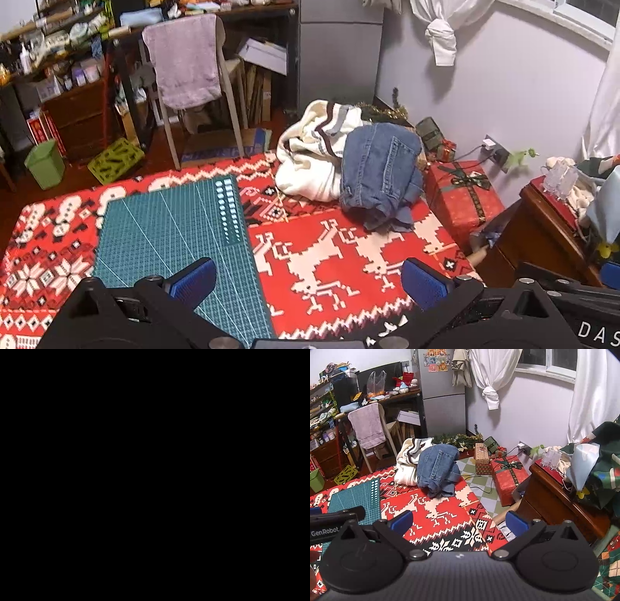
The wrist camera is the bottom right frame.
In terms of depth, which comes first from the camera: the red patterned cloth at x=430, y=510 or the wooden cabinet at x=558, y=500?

The red patterned cloth sits closer.

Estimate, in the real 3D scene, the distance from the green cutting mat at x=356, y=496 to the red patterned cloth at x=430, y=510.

roughly 36 cm

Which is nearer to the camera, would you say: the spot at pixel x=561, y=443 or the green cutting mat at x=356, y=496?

Should be the green cutting mat at x=356, y=496.

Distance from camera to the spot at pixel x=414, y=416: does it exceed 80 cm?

yes

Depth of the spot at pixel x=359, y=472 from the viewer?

Roughly 144 cm from the viewpoint.

